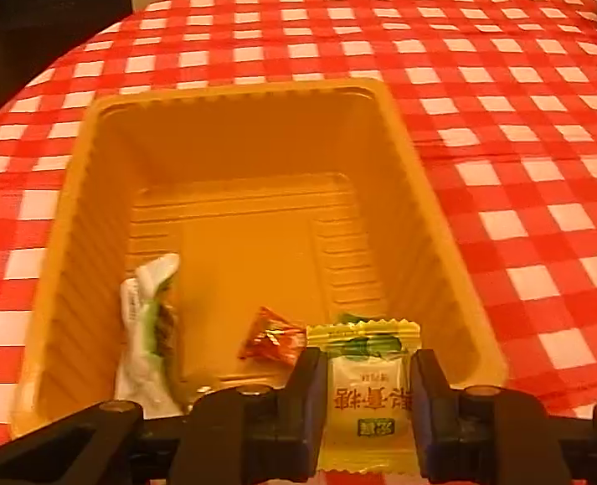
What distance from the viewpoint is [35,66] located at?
2254 millimetres

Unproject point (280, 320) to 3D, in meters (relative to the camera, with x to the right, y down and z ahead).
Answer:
(-0.010, 0.043, 0.343)

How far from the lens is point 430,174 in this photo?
1.525ft

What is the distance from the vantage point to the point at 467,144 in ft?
1.612

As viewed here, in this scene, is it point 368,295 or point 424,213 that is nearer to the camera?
point 424,213

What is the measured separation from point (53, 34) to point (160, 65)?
7.305 feet

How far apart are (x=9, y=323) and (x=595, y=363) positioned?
14.04 inches

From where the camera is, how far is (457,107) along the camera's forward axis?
1.759 ft

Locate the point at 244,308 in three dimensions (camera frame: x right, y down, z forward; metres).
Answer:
(-0.032, 0.039, 0.372)

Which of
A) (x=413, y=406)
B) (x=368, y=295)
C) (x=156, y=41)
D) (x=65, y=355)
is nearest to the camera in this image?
(x=413, y=406)

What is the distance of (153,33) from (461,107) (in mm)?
355

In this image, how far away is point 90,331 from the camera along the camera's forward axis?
32.2 centimetres

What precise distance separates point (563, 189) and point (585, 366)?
0.169m

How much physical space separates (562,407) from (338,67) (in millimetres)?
399

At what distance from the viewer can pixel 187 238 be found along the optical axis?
41.6 cm

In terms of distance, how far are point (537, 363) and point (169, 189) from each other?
0.281 m

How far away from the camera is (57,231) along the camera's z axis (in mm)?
328

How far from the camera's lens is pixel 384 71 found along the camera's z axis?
1.918 feet

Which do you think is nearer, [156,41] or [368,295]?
[368,295]

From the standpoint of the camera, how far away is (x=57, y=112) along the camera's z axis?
0.542 meters

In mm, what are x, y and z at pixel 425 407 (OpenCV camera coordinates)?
(23, 31, 110)

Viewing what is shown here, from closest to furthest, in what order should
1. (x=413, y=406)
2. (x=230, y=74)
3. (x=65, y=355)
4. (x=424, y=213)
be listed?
(x=413, y=406)
(x=65, y=355)
(x=424, y=213)
(x=230, y=74)

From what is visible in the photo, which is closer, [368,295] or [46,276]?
[46,276]
